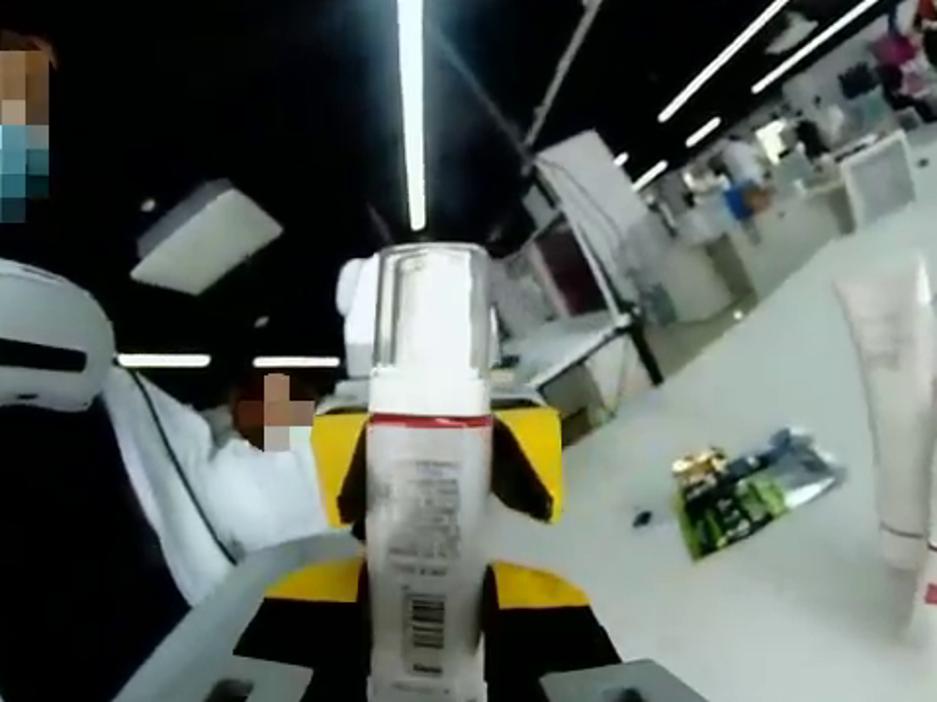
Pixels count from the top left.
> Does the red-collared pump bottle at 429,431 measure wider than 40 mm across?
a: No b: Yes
a: No
